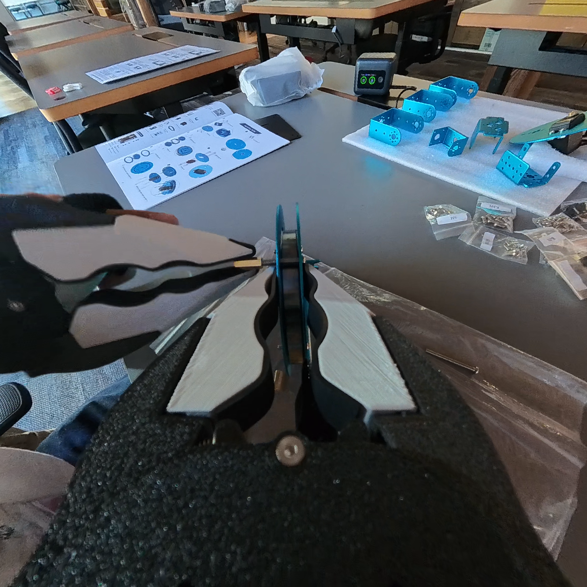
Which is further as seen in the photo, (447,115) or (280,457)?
(447,115)

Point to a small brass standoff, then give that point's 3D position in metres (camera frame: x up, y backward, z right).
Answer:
(247, 263), at (0.017, -0.137, -0.026)

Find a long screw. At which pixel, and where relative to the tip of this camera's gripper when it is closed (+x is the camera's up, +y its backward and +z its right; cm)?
(451,360), offset (-6.9, -4.5, 12.7)

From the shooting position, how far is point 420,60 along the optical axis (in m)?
1.78

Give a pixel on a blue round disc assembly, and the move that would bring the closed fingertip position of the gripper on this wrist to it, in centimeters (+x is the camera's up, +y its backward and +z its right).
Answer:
(287, 241), offset (1.2, 2.3, -0.2)

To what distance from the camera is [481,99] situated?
0.47 m

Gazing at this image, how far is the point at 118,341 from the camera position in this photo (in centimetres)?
13.5

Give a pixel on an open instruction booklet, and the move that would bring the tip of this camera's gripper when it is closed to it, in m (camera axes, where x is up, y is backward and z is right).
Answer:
[190,149], offset (0.257, -0.312, -0.193)

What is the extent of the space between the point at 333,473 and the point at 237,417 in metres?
0.03

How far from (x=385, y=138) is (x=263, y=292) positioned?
0.42 m

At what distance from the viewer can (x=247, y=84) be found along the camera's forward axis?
533 mm

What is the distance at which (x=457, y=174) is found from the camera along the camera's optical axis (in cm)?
33.8

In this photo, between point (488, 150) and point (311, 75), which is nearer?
point (488, 150)

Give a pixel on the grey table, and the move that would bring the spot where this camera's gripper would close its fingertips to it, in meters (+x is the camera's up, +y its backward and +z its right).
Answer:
(365, 203), offset (0.105, -0.175, 0.097)

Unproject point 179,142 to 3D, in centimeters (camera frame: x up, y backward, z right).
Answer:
(29.8, -48.5, -22.4)

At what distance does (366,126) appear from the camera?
0.45 meters

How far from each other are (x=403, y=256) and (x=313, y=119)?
0.39 meters

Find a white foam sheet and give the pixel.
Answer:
[460, 168]

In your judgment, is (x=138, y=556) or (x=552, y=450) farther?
(x=552, y=450)

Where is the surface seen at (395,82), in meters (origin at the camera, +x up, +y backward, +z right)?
(0.490, -0.572, 0.236)

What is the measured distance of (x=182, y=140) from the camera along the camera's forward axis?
0.49 meters

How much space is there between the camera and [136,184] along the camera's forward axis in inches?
16.22

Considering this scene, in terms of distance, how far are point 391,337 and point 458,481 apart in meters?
0.04
